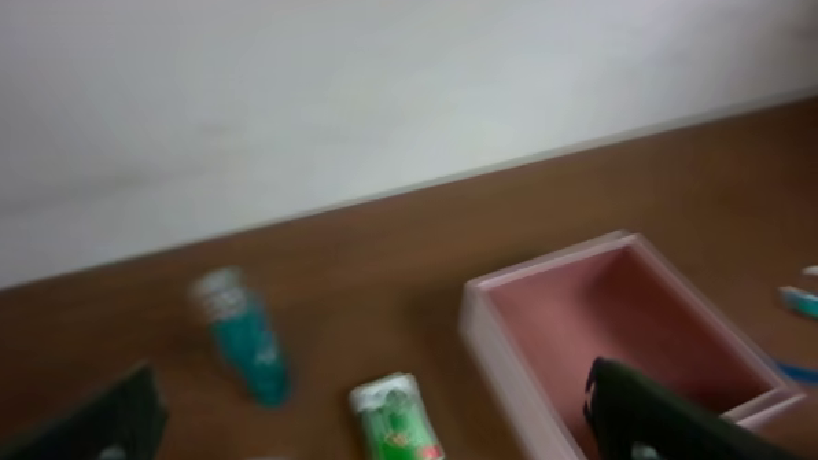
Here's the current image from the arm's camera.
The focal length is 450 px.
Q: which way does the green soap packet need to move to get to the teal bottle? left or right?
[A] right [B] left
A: [B]
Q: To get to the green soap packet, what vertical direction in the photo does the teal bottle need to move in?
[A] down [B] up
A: [A]
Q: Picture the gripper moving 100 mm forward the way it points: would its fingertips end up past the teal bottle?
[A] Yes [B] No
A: [B]
